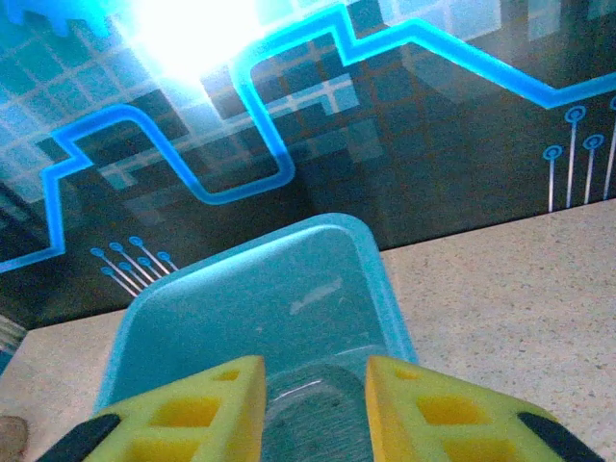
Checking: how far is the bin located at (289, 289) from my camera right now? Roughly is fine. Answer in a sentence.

The bin located at (289, 289) has a depth from the camera of 34 centimetres.

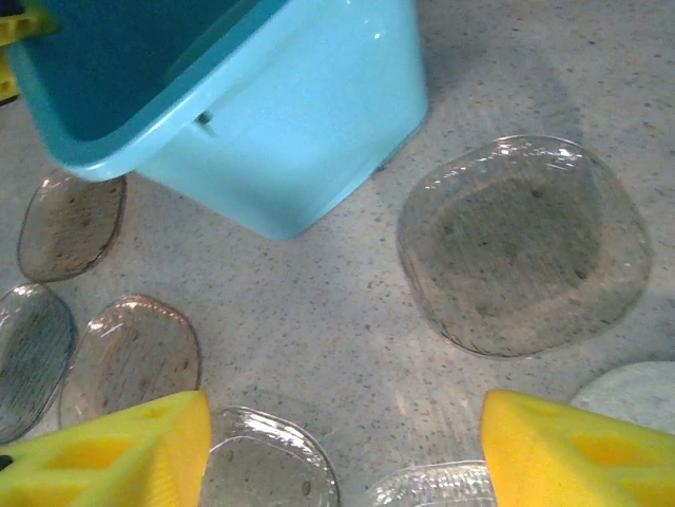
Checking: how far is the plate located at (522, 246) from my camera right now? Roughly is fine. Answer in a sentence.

The plate located at (522, 246) has a depth from the camera of 28 centimetres.

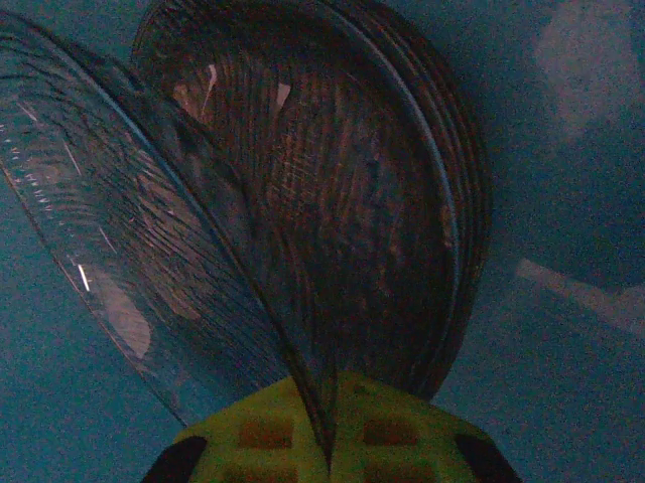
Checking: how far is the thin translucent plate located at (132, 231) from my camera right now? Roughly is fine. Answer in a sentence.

The thin translucent plate located at (132, 231) has a depth from the camera of 14 centimetres.

